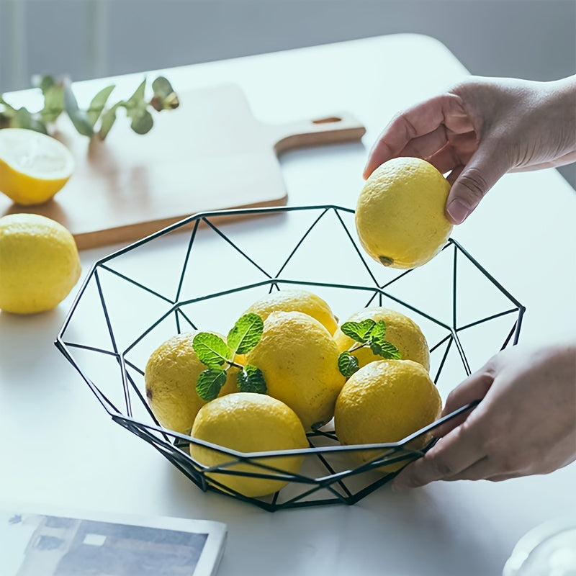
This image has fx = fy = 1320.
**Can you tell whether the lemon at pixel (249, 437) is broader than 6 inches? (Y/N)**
N.

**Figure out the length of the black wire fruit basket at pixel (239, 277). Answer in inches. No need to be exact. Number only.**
13

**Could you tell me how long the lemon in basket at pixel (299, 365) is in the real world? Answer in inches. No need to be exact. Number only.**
3

